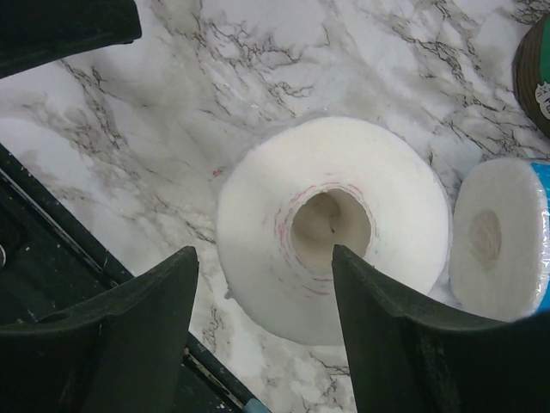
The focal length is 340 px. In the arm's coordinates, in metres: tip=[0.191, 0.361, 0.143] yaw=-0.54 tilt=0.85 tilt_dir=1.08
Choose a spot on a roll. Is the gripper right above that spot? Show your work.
Roll: pixel (331, 181)
Going straight down, the gripper lands at: (266, 248)
Offset right in the picture ≈ 0.031 m
Offset up in the picture ≈ 0.032 m
Picture right, in the arm's axes = (cos(yaw), sin(yaw)) = (cos(-0.54), sin(-0.54)) = (0.858, -0.514)
Picture up, in the arm's axes = (-sin(yaw), cos(yaw)) = (0.514, 0.858)
Move = offset right × picture right + offset up × picture up = 0.031 × (0.858, -0.514) + 0.032 × (0.514, 0.858) = (0.043, 0.012) m
Goal = tip + move = (0.191, 0.361) + (0.043, 0.012) = (0.234, 0.373) m
Length of the move = √(0.043² + 0.012²) = 0.045 m
Lined up (within 0.02 m)? 0.045 ≥ 0.02, so no
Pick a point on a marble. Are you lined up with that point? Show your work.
Marble: pixel (134, 131)
Going straight down, the gripper lands at: (266, 248)
Offset right in the picture ≈ -0.118 m
Offset up in the picture ≈ 0.083 m
Picture right, in the arm's axes = (cos(yaw), sin(yaw)) = (cos(-0.54), sin(-0.54)) = (0.858, -0.514)
Picture up, in the arm's axes = (-sin(yaw), cos(yaw)) = (0.514, 0.858)
Move = offset right × picture right + offset up × picture up = -0.118 × (0.858, -0.514) + 0.083 × (0.514, 0.858) = (-0.059, 0.132) m
Goal = tip + move = (0.191, 0.361) + (-0.059, 0.132) = (0.132, 0.493) m
Length of the move = √((-0.059)² + 0.132²) = 0.145 m
Lined up (within 0.02 m)? 0.145 ≥ 0.02, so no
